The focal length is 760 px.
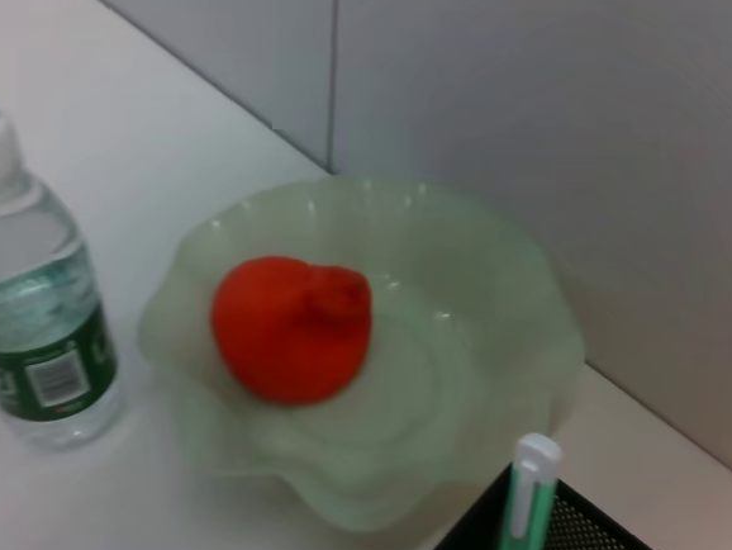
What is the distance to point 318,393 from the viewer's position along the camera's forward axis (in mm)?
398

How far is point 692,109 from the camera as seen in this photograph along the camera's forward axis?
321 mm

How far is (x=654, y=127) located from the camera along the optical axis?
1.109 feet

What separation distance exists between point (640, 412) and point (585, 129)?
16.0 centimetres

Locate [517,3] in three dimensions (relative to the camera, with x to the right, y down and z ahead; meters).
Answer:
(0.070, -0.126, 0.359)

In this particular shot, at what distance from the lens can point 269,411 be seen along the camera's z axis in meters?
0.402

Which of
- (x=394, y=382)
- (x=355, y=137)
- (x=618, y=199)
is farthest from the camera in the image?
(x=355, y=137)

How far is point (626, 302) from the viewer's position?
1.312 ft

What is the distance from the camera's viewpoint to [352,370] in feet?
1.341

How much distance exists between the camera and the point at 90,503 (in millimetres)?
368

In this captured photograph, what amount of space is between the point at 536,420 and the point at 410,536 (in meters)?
0.084

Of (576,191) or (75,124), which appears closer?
(576,191)

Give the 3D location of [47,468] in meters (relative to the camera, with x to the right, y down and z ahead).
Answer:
(-0.156, 0.095, 0.379)

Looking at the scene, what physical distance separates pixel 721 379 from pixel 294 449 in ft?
0.698

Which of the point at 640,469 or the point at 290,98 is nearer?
the point at 640,469

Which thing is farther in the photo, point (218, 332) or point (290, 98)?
point (290, 98)

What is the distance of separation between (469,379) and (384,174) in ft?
0.502

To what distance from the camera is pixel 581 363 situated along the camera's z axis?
1.241 feet

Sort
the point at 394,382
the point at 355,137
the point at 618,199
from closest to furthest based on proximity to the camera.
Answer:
the point at 618,199
the point at 394,382
the point at 355,137

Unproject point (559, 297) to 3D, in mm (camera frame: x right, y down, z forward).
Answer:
(99, 11, 395)

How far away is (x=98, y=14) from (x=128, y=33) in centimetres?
4.4

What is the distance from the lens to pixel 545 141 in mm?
387

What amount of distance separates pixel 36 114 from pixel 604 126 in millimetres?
422
